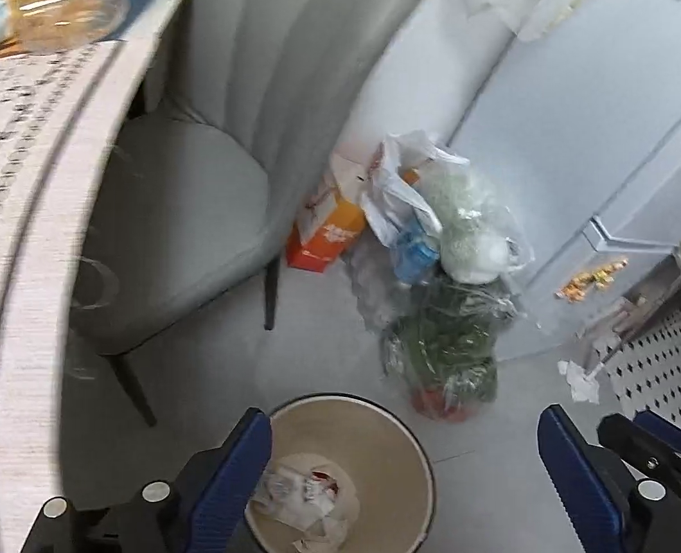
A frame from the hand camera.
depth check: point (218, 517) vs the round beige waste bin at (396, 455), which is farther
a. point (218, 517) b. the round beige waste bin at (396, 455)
b.
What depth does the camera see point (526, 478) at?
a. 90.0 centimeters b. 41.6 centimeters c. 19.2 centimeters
a.
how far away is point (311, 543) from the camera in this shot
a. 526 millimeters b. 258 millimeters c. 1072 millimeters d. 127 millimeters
a.
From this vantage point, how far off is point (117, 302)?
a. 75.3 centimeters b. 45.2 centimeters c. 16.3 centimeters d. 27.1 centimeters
b.
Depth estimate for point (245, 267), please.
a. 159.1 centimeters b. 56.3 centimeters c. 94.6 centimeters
b.
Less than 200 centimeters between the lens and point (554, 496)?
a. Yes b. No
a.
